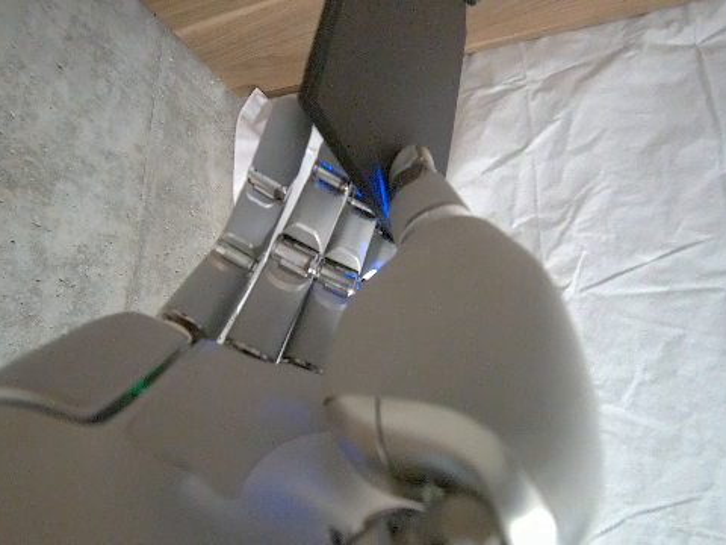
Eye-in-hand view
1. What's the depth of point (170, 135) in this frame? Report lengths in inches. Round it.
21 inches.
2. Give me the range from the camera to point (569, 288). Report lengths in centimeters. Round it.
45 centimeters.
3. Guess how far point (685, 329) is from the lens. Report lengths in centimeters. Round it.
41 centimeters.
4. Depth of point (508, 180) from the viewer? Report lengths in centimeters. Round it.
49 centimeters.
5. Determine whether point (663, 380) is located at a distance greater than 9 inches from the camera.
Yes.
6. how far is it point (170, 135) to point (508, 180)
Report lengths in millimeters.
532 millimeters.
